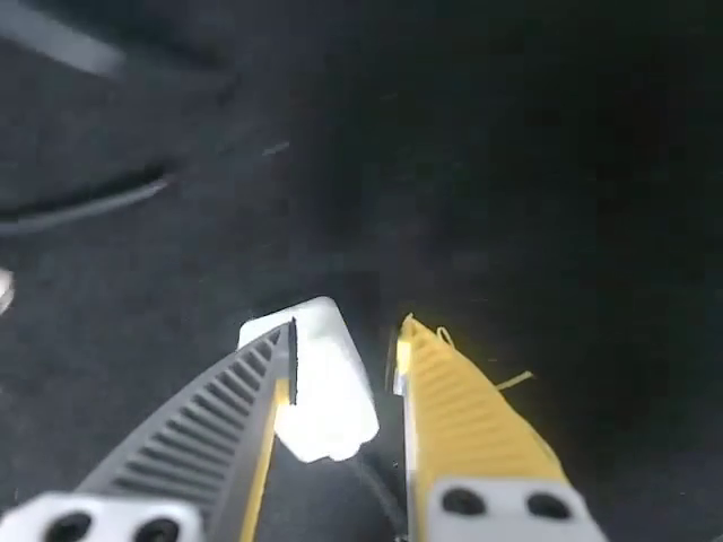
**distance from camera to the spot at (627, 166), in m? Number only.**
0.132

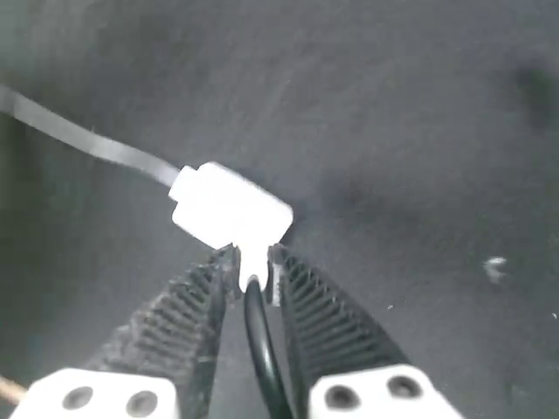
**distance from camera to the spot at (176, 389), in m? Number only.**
0.075

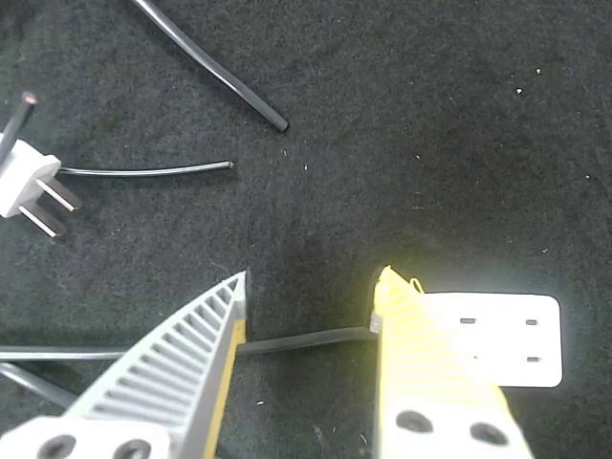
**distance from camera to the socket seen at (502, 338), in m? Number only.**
0.145

